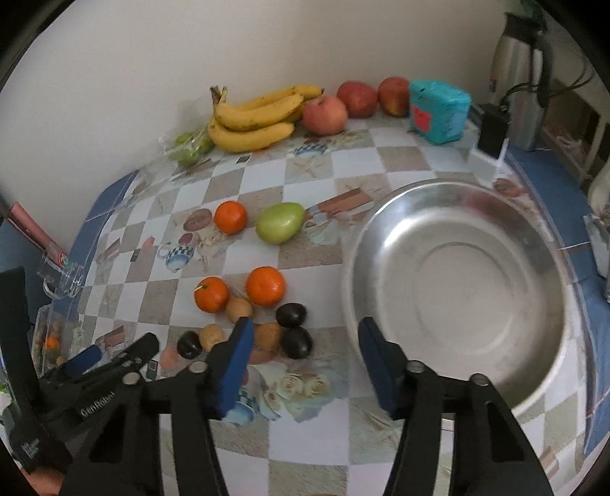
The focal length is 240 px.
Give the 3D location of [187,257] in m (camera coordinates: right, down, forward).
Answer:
(-0.154, -0.006, 0.283)

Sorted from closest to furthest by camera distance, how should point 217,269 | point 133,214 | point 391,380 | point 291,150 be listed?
1. point 391,380
2. point 217,269
3. point 291,150
4. point 133,214

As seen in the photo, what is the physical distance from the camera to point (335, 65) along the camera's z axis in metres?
0.335

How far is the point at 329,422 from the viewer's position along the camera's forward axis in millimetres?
156

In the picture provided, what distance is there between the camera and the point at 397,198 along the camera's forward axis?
210mm

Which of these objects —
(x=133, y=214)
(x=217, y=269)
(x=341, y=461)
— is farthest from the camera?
(x=133, y=214)

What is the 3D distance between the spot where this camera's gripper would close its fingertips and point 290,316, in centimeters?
6.1

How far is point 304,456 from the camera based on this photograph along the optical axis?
0.144 meters

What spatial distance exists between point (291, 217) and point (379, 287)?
0.110m

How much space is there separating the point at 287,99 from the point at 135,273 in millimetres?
373

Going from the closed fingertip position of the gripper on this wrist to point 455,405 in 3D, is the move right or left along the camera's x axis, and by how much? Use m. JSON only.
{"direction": "right", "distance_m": 0.052}

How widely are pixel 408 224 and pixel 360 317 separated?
0.114 m

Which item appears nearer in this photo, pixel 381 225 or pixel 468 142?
pixel 381 225

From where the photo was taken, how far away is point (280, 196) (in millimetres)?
290

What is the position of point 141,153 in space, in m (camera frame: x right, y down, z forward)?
(-0.461, -0.308, 0.494)

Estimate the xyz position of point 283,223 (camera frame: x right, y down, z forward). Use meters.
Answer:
(-0.020, -0.039, 0.230)

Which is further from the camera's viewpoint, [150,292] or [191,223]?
[191,223]

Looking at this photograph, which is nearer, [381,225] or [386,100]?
[381,225]

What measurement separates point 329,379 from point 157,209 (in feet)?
1.284

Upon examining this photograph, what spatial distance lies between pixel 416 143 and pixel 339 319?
0.286m

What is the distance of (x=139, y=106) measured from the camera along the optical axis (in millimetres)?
376

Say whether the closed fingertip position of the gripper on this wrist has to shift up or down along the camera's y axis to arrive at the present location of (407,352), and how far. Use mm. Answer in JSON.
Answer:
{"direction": "down", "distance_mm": 38}

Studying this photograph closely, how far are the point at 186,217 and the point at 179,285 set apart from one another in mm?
118

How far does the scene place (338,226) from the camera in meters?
0.248

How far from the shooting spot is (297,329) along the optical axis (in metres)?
0.182

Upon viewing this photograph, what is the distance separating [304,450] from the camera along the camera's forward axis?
0.147 metres

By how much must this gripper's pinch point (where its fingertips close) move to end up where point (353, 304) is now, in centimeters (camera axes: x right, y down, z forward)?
(3.6, -0.5, 4.3)
